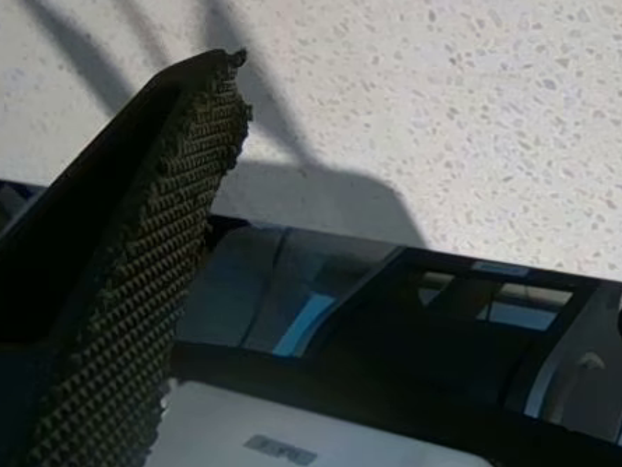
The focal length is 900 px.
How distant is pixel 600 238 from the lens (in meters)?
0.328

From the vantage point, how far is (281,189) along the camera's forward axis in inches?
16.49

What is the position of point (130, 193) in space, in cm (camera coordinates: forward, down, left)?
(9.9, -0.4, 1.8)

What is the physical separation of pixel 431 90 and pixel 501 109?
0.089ft

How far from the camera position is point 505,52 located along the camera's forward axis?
288 millimetres

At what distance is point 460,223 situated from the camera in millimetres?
366

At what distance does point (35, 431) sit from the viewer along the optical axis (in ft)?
0.252

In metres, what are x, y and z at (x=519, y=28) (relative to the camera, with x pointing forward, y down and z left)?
(0.278, -0.065, -0.066)

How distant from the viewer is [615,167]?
11.73 inches

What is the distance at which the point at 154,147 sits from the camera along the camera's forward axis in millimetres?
106

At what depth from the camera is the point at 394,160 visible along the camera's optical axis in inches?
14.15

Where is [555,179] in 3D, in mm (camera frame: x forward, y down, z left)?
(318, -19, -88)

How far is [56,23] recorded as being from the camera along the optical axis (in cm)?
41.7
